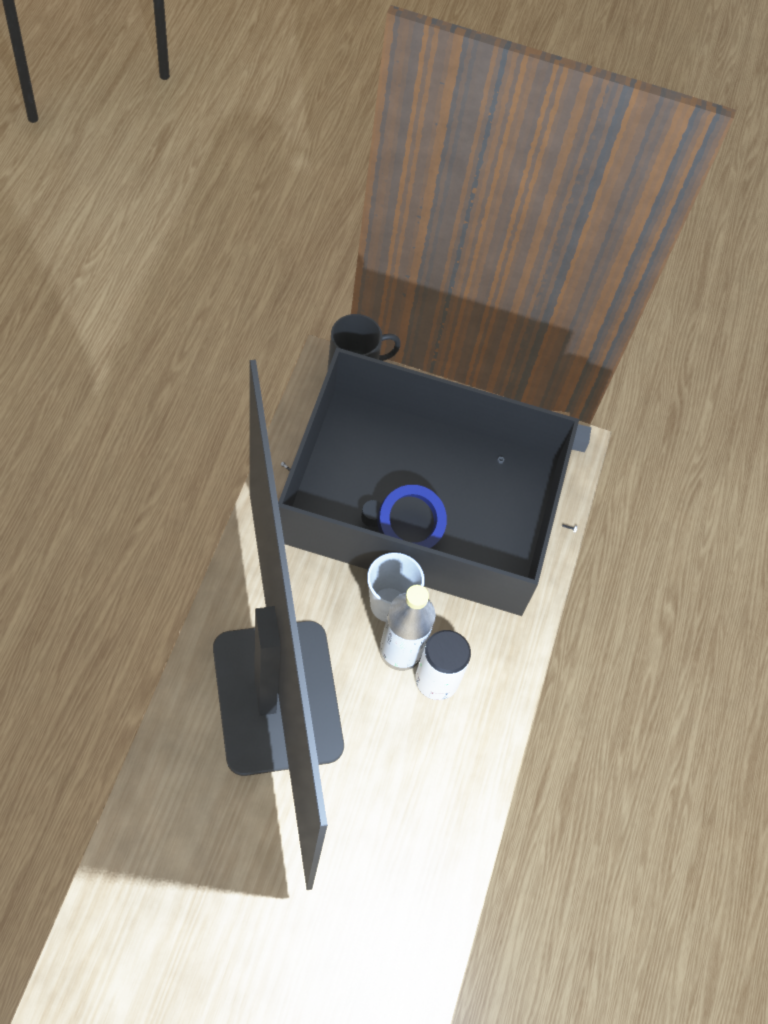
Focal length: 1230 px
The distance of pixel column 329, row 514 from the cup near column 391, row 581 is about 0.16m.
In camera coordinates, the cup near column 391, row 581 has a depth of 1.89m.
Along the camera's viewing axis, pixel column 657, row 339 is 3.13m out.
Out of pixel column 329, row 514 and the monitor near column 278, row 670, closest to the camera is the monitor near column 278, row 670.
